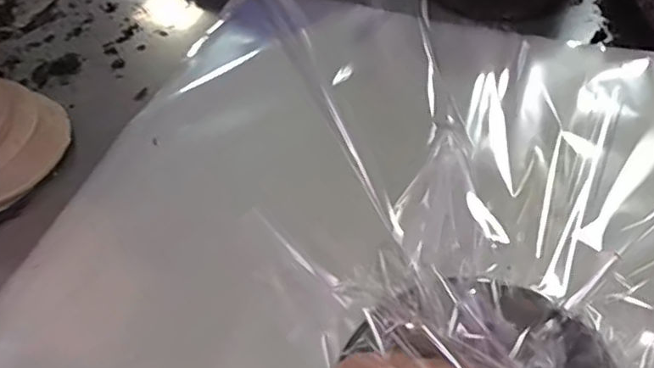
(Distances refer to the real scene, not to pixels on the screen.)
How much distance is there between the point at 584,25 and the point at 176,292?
55.1 cm

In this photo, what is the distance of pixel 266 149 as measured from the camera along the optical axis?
648 millimetres

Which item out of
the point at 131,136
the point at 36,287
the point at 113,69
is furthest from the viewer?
the point at 113,69

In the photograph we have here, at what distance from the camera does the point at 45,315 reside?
58.4cm

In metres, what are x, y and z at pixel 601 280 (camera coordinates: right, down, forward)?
(0.181, 0.063, 0.409)

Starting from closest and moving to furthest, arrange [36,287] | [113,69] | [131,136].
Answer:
1. [36,287]
2. [131,136]
3. [113,69]

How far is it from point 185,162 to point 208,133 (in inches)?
1.53

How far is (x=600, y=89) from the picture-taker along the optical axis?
645 mm

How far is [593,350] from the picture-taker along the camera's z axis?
0.40 metres

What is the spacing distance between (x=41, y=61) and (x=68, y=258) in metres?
0.31

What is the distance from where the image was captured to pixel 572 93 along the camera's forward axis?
2.114 feet

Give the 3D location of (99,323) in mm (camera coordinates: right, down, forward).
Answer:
(-193, 117, 584)

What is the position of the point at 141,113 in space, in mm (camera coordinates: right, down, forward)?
(-202, -80, 718)

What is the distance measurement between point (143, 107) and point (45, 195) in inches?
5.28

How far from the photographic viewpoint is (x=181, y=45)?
785 millimetres

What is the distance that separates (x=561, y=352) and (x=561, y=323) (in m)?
0.02

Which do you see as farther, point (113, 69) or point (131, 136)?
point (113, 69)

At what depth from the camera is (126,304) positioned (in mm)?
593

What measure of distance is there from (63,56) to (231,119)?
273 mm

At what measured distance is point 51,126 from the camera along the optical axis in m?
0.68

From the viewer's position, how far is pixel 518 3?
0.74m
